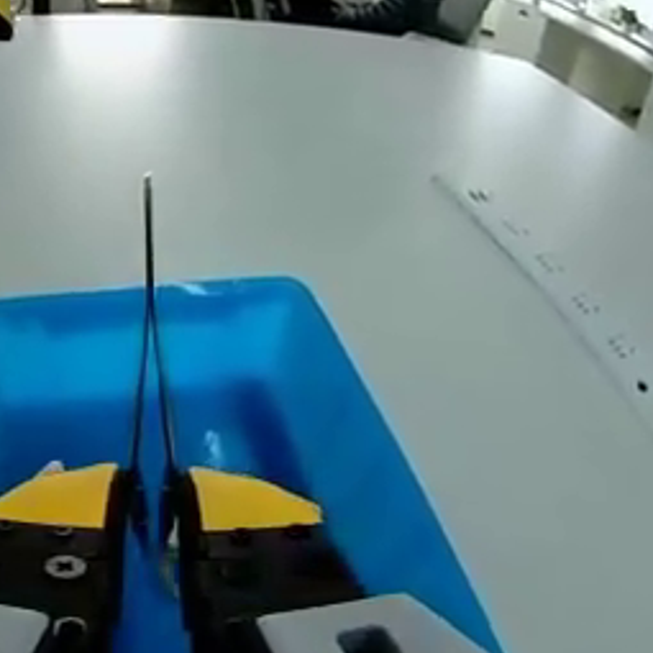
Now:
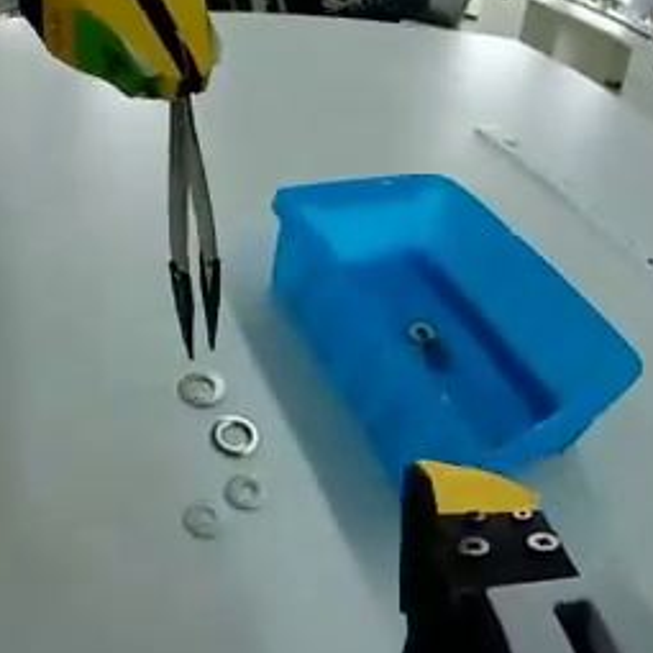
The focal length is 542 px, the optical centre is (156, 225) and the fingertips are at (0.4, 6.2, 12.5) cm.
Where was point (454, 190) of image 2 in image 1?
[307, 306]
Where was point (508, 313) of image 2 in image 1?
[336, 489]
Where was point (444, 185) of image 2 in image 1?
[296, 296]
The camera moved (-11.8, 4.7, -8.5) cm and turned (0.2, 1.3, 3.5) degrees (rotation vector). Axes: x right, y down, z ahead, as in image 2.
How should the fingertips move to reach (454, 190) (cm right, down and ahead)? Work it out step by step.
Same point in image 1: (307, 306)
Lens distortion: too large to triangulate
Estimated depth ≈ 27.6 cm
Right of the camera ≈ 17.0 cm
Down from the camera ≈ -2.0 cm
Offset = (right, down, depth) − fingertips = (17.0, -2.0, 27.6) − (0.4, 6.2, 12.5) = (16.6, -8.2, 15.1) cm
If I closed now, would that point be between the fingertips? no
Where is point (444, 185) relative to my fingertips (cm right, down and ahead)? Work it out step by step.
Same point in image 1: (296, 296)
Lens distortion: too large to triangulate
Estimated depth ≈ 28.1 cm
Right of the camera ≈ 16.6 cm
Down from the camera ≈ -2.3 cm
Offset = (right, down, depth) − fingertips = (16.6, -2.3, 28.1) − (0.4, 6.2, 12.5) = (16.2, -8.5, 15.6) cm
If I closed now, would that point be between the fingertips? no
